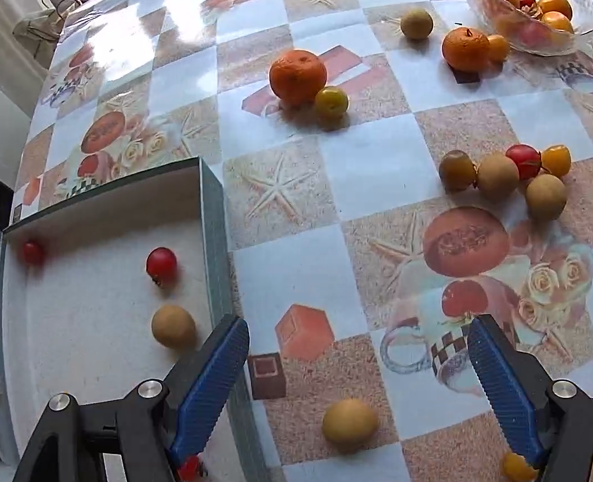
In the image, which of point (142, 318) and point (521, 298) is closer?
point (521, 298)

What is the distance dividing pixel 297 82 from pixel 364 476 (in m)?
0.237

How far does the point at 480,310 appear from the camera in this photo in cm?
16.7

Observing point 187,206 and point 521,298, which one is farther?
point 187,206

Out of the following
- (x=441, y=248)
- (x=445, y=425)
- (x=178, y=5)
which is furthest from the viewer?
(x=178, y=5)

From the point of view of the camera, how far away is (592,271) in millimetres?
155

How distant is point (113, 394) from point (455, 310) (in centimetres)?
21.9

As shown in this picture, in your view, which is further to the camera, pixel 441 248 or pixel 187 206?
pixel 187 206

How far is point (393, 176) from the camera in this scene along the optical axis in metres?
0.201

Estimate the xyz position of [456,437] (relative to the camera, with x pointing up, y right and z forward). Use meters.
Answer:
(-0.108, 0.081, 0.150)

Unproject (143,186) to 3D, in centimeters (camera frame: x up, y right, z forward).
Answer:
(3.3, -10.0, 20.7)

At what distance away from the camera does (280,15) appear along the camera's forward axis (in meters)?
0.268

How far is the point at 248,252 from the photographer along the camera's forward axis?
205mm

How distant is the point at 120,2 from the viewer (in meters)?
0.347

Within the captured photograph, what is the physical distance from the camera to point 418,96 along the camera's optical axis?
0.215m

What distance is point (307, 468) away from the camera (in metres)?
0.162

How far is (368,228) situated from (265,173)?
7.5 centimetres

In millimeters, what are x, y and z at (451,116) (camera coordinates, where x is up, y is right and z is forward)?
(84, 102, 205)

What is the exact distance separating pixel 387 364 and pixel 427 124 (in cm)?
15.3

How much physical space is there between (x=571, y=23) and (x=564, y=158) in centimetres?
17.1

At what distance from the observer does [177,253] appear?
21.1 cm

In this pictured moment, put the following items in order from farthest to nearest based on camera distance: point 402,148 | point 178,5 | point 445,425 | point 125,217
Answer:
point 178,5
point 125,217
point 402,148
point 445,425

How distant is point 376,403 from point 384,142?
0.157 metres
